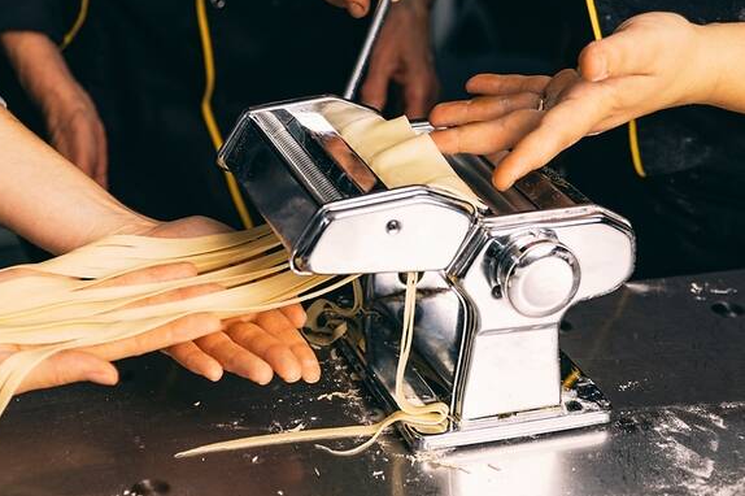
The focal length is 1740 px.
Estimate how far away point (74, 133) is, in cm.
136.3
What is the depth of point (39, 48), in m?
1.389
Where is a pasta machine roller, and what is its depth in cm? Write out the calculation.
Position in the image: (457, 260)
Opposite edges: (239, 124), (609, 404)
Span in pixels = √((609 − 239)² + (404 − 124)²) = 464 px
Real span ≈ 26.0 cm
Distance = focal length × real span / span in pixels = 1740 × 26.0 / 464 = 97.5 cm
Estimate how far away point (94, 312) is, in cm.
105.5
